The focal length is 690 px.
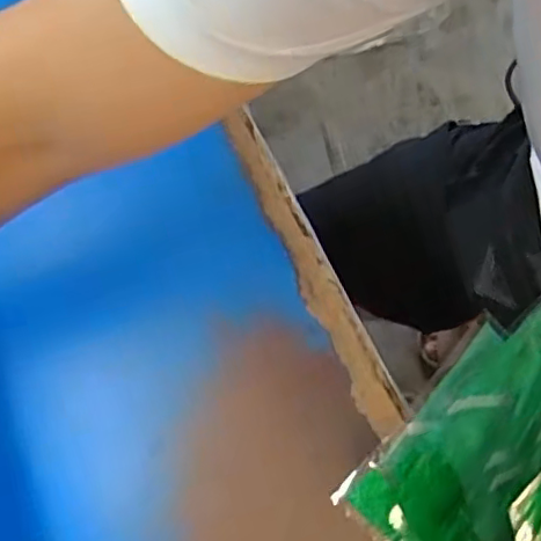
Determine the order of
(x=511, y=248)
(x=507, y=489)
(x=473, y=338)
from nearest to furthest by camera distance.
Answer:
(x=507, y=489) → (x=473, y=338) → (x=511, y=248)

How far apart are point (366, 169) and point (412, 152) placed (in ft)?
0.175

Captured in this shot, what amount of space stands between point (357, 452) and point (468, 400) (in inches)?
3.26

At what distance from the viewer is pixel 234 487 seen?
1.406 ft

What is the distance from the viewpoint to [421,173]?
0.654 meters

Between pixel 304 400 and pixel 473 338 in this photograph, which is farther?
pixel 304 400

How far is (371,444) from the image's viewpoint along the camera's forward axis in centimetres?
41.5

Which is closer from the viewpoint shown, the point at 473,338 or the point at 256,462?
the point at 473,338

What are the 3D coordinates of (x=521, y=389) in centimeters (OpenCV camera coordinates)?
(13.6, 6.5, 35.9)

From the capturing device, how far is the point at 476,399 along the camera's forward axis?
36.8 cm

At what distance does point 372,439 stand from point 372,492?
2.00 inches

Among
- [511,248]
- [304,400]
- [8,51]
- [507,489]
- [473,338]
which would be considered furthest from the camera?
[511,248]

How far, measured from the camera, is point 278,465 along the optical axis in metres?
0.429

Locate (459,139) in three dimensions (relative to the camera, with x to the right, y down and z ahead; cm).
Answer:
(18.7, -12.9, 65.7)

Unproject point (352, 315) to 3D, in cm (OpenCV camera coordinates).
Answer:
(5.6, 3.0, 45.3)

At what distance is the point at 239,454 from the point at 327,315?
0.332 feet

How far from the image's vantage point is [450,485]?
0.341 metres

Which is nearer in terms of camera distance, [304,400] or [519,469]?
[519,469]

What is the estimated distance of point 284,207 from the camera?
461 mm

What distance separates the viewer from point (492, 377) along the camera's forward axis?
0.372m

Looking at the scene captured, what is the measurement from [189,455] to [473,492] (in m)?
0.179

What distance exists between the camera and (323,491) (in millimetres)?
423

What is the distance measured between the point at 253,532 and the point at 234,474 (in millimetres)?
36
